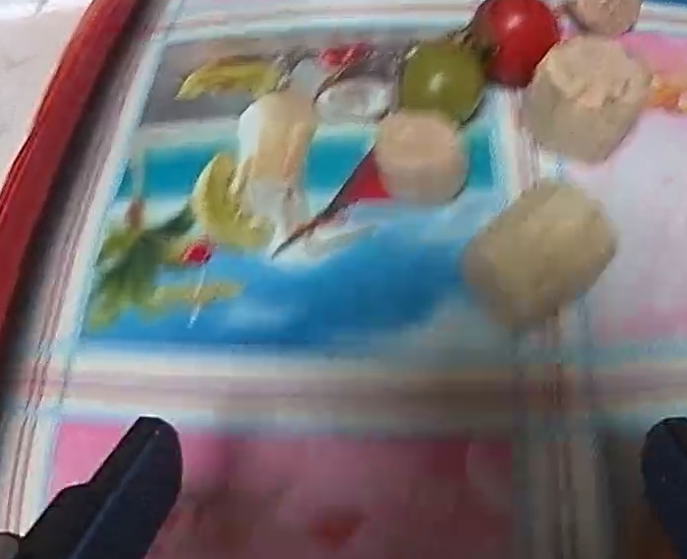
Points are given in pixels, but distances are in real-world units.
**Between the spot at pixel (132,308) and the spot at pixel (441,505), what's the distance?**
3.9 inches

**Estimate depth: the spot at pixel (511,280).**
About 5.3 inches.

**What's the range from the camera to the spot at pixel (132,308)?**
Roughly 6.6 inches.

